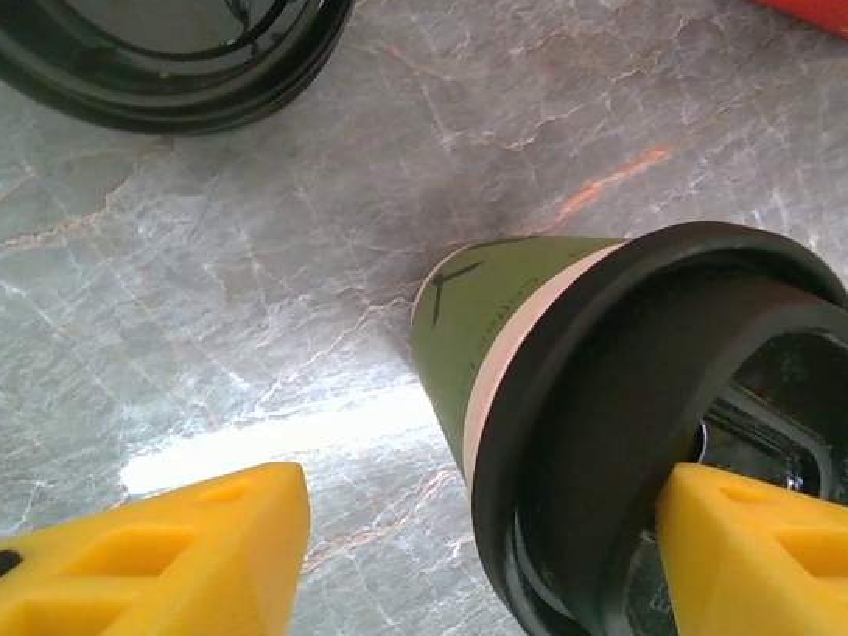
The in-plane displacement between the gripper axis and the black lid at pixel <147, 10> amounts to 0.08 m left and 0.06 m up.
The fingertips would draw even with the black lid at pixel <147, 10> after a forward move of 0.08 m.
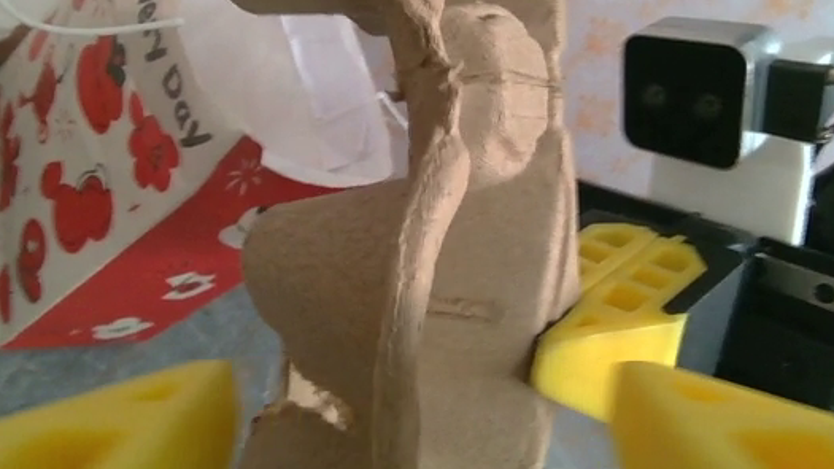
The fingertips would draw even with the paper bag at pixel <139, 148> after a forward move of 0.22 m.
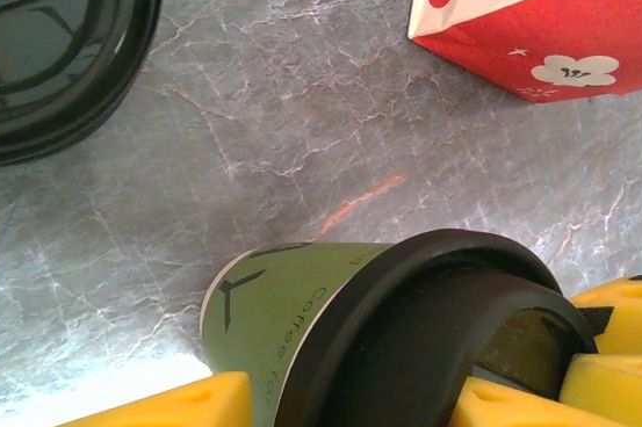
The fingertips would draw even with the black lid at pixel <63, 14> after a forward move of 0.05 m.
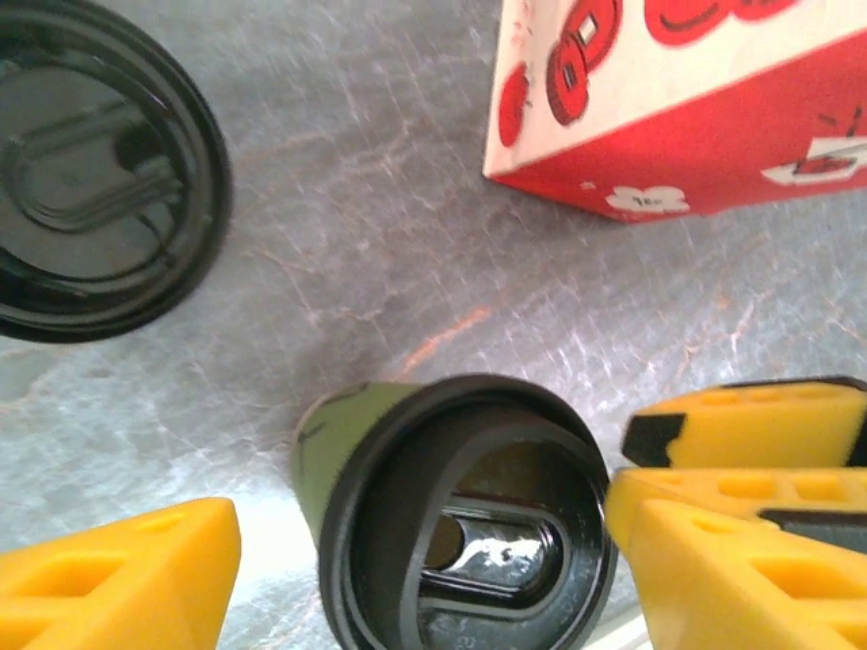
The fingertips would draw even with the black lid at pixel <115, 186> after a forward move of 0.09 m.
